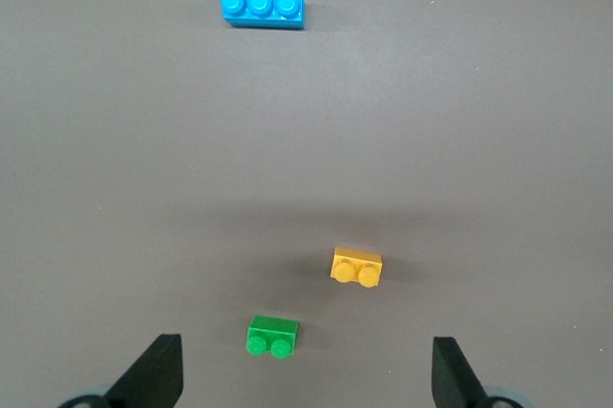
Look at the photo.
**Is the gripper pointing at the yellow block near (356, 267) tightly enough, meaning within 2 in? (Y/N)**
N

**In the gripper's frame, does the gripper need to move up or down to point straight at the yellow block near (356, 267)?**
down

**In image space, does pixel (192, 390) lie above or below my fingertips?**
below

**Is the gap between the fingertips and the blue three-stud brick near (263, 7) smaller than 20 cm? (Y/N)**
N

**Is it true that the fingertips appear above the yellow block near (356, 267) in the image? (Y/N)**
N

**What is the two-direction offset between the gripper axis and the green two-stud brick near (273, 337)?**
7.3 cm left; 17.0 cm down

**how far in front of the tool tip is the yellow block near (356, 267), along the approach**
approximately 37.0 cm

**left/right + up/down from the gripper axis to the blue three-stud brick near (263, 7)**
7.4 cm left; 23.8 cm up

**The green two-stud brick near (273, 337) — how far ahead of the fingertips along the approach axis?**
approximately 37.4 cm

